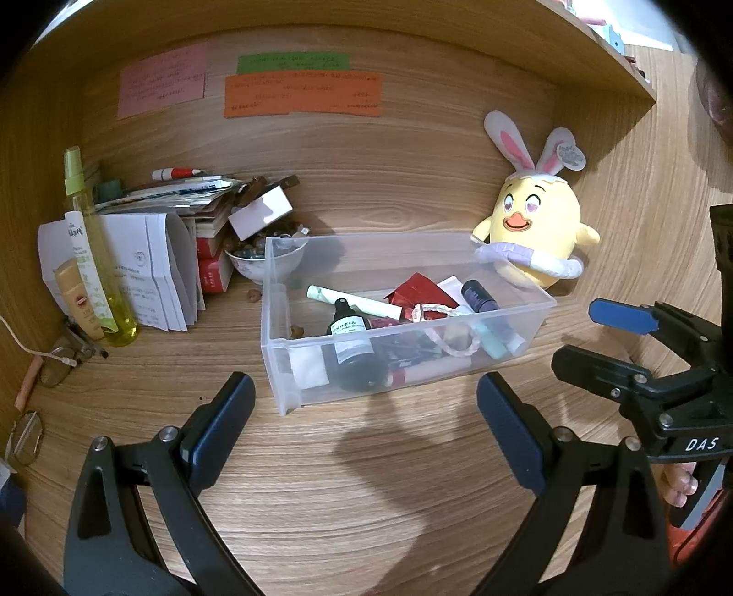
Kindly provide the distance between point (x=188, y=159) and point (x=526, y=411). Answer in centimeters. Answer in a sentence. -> The vector from point (x=188, y=159) to point (x=526, y=411) has a length of 42.8 centimeters.
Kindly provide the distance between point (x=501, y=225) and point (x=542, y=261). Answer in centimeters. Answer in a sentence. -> The vector from point (x=501, y=225) to point (x=542, y=261) has a length of 9.2 centimeters.
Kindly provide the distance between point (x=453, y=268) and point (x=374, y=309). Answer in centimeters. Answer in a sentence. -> The vector from point (x=453, y=268) to point (x=374, y=309) has a length of 13.9 centimeters.
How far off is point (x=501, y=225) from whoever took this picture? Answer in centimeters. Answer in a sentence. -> Relative to the camera, point (x=501, y=225) sits at a depth of 36.9 centimeters.
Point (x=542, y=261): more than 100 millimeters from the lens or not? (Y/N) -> Y.
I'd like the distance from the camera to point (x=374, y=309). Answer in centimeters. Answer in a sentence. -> The distance between the lens and point (x=374, y=309) is 29.7 centimeters.
